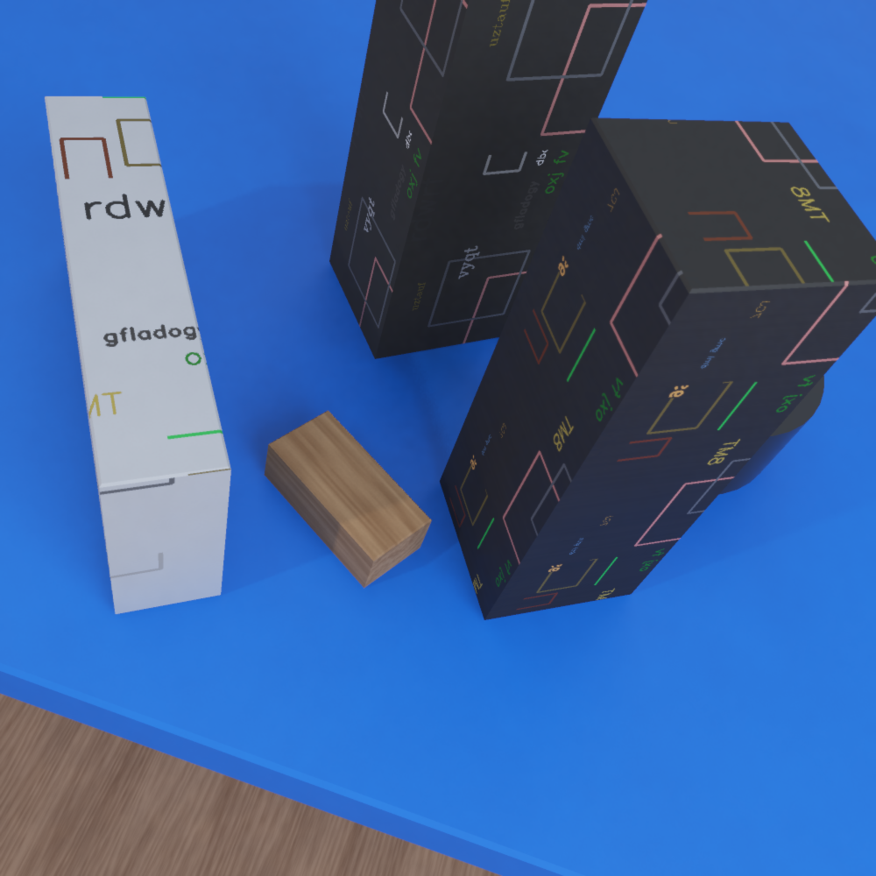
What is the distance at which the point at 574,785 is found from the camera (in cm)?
34.0

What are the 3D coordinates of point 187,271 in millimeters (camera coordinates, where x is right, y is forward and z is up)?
(-121, 443, 80)

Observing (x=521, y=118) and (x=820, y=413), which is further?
(x=820, y=413)

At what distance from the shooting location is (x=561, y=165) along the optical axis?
0.377m

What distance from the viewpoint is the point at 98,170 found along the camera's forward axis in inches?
13.52

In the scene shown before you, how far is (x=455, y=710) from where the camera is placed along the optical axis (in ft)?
1.135

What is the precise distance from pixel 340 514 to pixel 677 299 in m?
0.174

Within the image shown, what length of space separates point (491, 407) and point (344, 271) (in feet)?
0.477

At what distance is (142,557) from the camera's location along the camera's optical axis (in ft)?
1.015

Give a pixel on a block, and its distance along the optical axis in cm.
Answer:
(346, 498), 36.1 cm

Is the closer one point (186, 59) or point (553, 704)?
point (553, 704)

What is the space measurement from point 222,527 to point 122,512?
3.7 centimetres

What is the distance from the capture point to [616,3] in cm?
32.0

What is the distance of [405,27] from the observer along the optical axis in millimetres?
340

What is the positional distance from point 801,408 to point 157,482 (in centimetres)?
28.6

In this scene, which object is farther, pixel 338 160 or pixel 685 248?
pixel 338 160

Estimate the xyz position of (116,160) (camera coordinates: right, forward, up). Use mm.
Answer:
(-122, 348, 105)

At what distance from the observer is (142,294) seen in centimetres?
31.3
